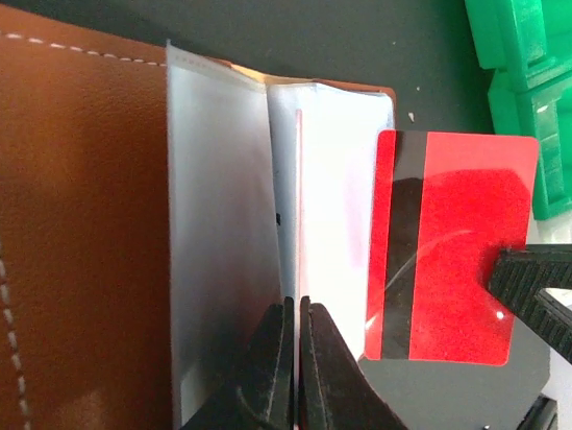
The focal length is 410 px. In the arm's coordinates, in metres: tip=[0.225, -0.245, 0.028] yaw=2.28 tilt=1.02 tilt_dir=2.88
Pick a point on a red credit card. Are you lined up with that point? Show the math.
Red credit card: pixel (453, 192)
Where the gripper would land if lowered vertically: (251, 313)
Offset right in the picture ≈ 0.074 m
Offset up in the picture ≈ 0.033 m
Picture right, in the arm's axes = (cos(yaw), sin(yaw)) = (cos(2.28), sin(2.28)) = (-0.651, 0.759)
Picture up, in the arm's axes = (-sin(yaw), cos(yaw)) = (-0.759, -0.651)
Move = offset right * picture right + offset up * picture up = 0.074 * (-0.651, 0.759) + 0.033 * (-0.759, -0.651) = (-0.073, 0.035) m
Target = tip + move = (0.225, -0.245) + (-0.073, 0.035) = (0.152, -0.210) m
Length of the move = sqrt((-0.073)^2 + 0.035^2) = 0.081 m
Lined up (within 0.02 m)? 0.081 >= 0.02, so no
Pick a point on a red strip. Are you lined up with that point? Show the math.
Red strip: pixel (389, 137)
Where the gripper would land if lowered vertically: (251, 313)
Offset right in the picture ≈ 0.060 m
Offset up in the picture ≈ 0.053 m
Picture right, in the arm's axes = (cos(yaw), sin(yaw)) = (cos(2.28), sin(2.28)) = (-0.651, 0.759)
Picture up, in the arm's axes = (-sin(yaw), cos(yaw)) = (-0.759, -0.651)
Move = offset right * picture right + offset up * picture up = 0.060 * (-0.651, 0.759) + 0.053 * (-0.759, -0.651) = (-0.079, 0.011) m
Target = tip + move = (0.225, -0.245) + (-0.079, 0.011) = (0.146, -0.234) m
Length of the move = sqrt((-0.079)^2 + 0.011^2) = 0.080 m
Lined up (within 0.02 m)? 0.080 >= 0.02, so no
